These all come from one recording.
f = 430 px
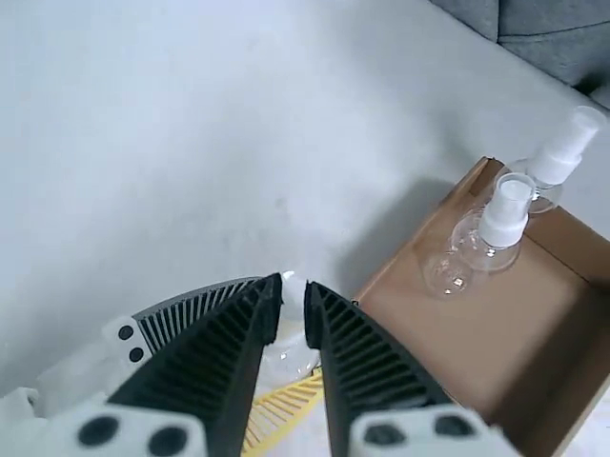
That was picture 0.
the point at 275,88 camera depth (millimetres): 403
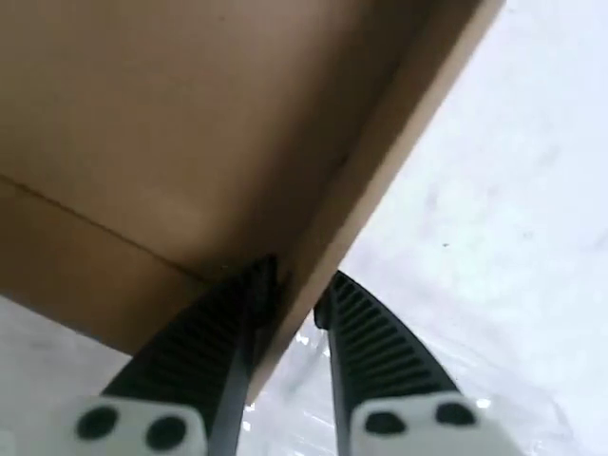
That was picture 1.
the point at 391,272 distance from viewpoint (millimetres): 155
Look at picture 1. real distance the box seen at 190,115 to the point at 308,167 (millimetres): 41
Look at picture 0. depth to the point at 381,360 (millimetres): 93
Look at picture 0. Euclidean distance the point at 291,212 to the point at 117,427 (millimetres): 294
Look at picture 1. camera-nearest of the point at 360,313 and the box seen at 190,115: point at 360,313
